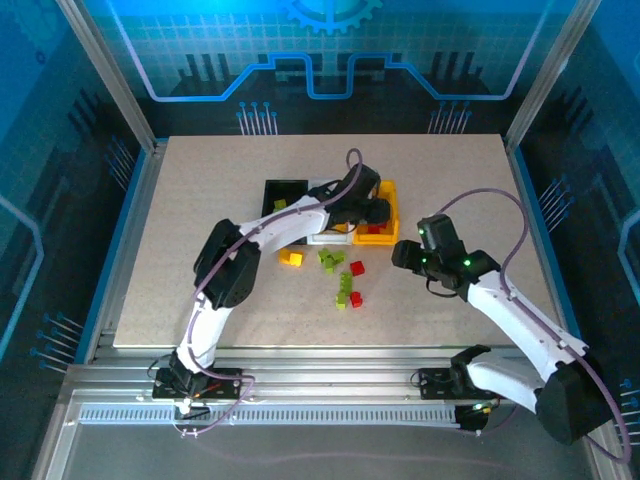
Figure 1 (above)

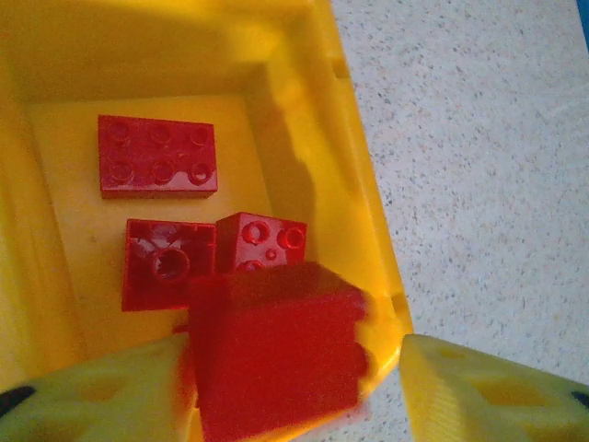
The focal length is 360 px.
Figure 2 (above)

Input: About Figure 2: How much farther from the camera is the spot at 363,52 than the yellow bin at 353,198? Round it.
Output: From the camera, the spot at 363,52 is more distant than the yellow bin at 353,198 by 11 cm.
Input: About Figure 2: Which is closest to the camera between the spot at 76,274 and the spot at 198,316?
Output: When the spot at 76,274 and the spot at 198,316 are compared by distance to the camera, the closer is the spot at 198,316.
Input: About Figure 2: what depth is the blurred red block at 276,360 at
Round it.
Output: The distance from the camera to the blurred red block at 276,360 is 8 cm.
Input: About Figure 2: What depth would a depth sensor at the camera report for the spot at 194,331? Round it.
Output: Measured from the camera, the spot at 194,331 is 8 cm away.
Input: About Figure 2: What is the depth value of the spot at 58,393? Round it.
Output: The image puts the spot at 58,393 at a depth of 6 cm.
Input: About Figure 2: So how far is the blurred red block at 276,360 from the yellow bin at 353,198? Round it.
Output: The blurred red block at 276,360 and the yellow bin at 353,198 sit about 7 cm from each other.
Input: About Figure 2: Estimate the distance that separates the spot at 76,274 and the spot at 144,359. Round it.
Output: A straight line from the spot at 76,274 to the spot at 144,359 would be 10 cm long.
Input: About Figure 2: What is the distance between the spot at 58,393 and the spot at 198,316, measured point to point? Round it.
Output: The 3D distance between the spot at 58,393 and the spot at 198,316 comes to 3 cm.
